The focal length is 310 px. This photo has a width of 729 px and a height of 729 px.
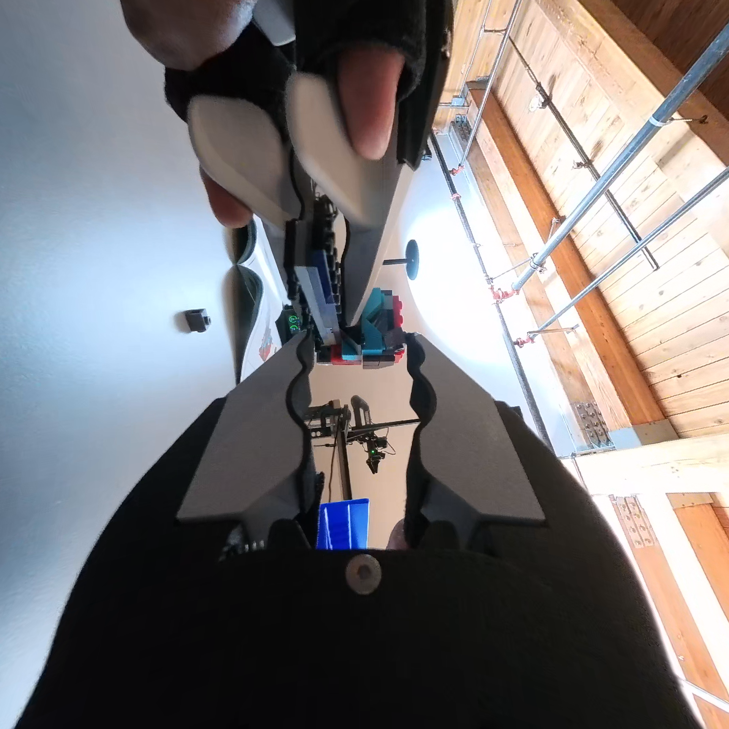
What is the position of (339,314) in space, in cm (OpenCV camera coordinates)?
(-1.1, -2.2, 13.5)

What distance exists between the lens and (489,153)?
374.8 centimetres

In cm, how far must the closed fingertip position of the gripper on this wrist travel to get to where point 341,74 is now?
9.5

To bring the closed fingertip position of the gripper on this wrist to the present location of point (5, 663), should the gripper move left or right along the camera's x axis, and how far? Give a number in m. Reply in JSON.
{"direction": "left", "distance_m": 0.069}

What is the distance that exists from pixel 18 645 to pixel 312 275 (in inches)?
4.52

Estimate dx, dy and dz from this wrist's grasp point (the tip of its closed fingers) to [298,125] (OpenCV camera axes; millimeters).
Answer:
(-16, -48, -73)

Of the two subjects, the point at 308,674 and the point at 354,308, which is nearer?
the point at 308,674

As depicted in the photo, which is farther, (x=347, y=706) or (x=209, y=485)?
(x=209, y=485)

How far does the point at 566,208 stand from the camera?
3109mm

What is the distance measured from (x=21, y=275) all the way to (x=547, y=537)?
12.9 cm

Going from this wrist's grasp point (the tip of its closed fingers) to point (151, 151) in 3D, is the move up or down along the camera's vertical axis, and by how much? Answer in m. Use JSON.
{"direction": "up", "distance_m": 0.083}

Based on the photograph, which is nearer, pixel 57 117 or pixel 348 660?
pixel 348 660

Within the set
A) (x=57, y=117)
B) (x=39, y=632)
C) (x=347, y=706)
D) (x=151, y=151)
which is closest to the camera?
(x=347, y=706)

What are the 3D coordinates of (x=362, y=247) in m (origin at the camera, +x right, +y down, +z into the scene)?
(-0.001, -0.047, 0.123)

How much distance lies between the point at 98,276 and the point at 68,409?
0.143ft

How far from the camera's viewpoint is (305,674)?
41 millimetres

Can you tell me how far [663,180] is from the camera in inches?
88.22

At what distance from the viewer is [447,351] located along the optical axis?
3157 mm

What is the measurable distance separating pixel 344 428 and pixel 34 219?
1607mm

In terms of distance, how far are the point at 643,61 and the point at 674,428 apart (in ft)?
8.573

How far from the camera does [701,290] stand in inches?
81.94

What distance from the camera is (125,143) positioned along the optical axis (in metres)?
0.120

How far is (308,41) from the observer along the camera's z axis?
8.1 cm

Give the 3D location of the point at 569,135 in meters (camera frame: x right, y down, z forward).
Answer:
(1.922, -2.147, 2.870)

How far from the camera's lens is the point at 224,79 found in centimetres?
9.5

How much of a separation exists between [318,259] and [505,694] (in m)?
0.113

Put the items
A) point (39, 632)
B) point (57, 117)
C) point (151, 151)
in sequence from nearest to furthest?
point (39, 632) → point (57, 117) → point (151, 151)
